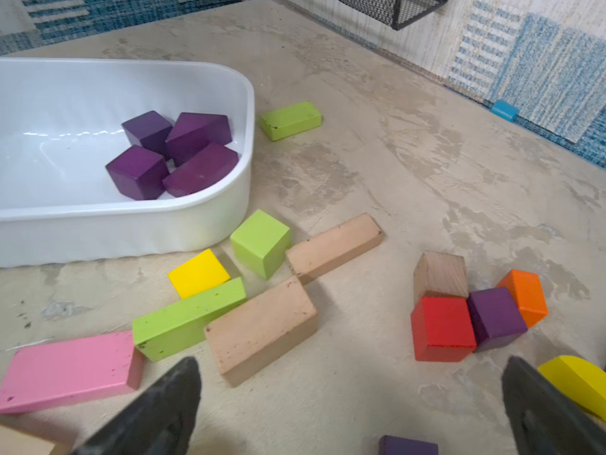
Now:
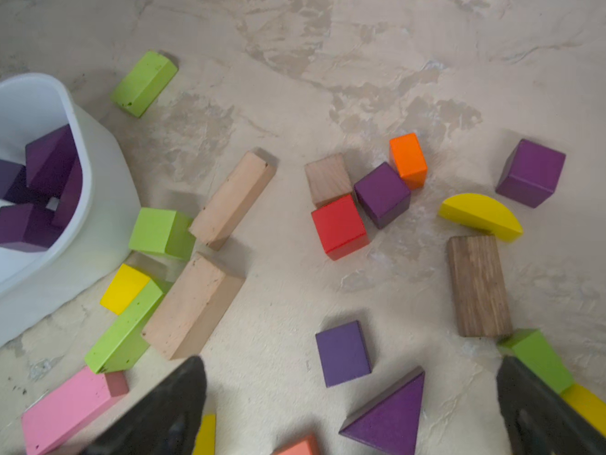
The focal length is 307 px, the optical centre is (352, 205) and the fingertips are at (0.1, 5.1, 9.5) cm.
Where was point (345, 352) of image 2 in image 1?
out of view
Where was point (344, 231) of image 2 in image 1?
[452, 333]
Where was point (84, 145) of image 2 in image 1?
[251, 140]
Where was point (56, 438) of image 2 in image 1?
[34, 400]
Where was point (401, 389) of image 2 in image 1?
out of view
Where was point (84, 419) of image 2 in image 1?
[79, 394]
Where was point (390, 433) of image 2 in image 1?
out of view
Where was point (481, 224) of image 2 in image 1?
[594, 404]
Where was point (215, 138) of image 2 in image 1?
[333, 188]
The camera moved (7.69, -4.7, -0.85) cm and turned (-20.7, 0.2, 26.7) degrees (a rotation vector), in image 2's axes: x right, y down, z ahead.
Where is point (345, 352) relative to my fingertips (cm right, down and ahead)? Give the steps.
Match in image 1: out of view, so can't triangulate
Estimated depth ≈ 19.5 cm
Right of the camera ≈ -0.5 cm
Down from the camera ≈ 8.7 cm
From the fingertips = (right, down, depth) - fingertips = (-0.5, 8.7, 19.5) - (0.1, 5.1, 9.5) = (-0.6, 3.6, 10.0) cm
If I closed now, would that point be between the fingertips? no
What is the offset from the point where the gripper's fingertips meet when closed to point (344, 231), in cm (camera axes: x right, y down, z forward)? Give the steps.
Match in image 1: (452, 333)
Lens distortion: small
With the camera's turn undone = (452, 333) rotated by (20.7, -0.2, -26.7) degrees = (465, 165)
Disparity in x = 465 - 344 = 121 px
Pixels from centre = 465 - 352 = 113 px
Depth = (focal length · move right - pixels from centre · move ahead) / disparity = (307 · 7.69 - 113 · (-0.85)) / 121 = (2360.83 - (-96.05)) / 121 = 2456.88 / 121 = 20.3 cm
Right of the camera = (x - centre x) · depth / focal length = (344 - 352) · 20.3 / 307 = -0.5 cm
Down from the camera = (y - centre y) · depth / focal length = (231 - 205) · 20.3 / 307 = 1.7 cm
From the fingertips = (right, down, depth) - fingertips = (-0.5, 1.7, 20.3) - (0.1, 5.1, 9.5) = (-0.6, -3.4, 10.8) cm
If I closed now, would that point be between the fingertips? no
